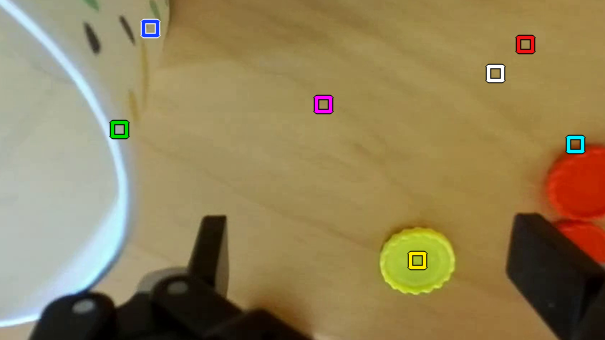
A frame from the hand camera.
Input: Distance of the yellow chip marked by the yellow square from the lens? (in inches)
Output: Approximately 9.0 inches.
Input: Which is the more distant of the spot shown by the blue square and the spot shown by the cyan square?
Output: The spot shown by the cyan square.
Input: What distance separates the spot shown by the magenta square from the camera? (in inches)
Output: Approximately 8.1 inches.
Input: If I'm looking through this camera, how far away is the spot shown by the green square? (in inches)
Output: Approximately 3.9 inches.
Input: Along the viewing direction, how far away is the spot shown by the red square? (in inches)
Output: Approximately 7.7 inches.
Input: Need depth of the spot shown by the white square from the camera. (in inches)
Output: Approximately 7.9 inches.
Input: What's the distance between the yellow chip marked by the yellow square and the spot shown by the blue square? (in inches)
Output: Approximately 5.8 inches.
